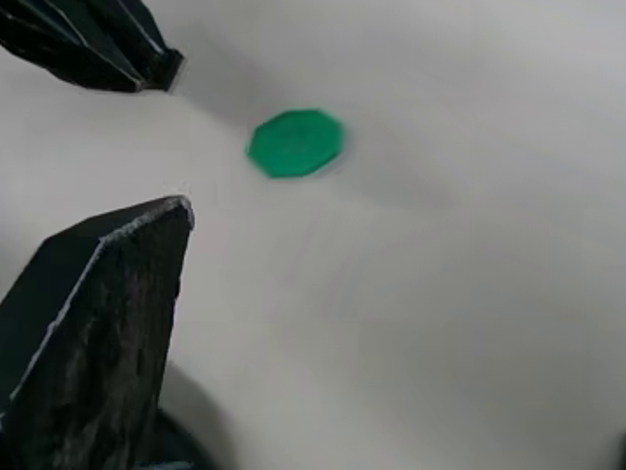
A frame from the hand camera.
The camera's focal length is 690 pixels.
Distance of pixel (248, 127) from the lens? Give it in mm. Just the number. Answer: 347
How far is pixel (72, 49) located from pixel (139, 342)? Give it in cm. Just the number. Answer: 13.6
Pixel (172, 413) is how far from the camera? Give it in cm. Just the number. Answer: 24.8
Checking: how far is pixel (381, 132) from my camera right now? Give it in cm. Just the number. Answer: 32.5
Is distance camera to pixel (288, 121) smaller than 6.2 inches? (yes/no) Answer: no
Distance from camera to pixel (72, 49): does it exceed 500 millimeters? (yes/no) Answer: no
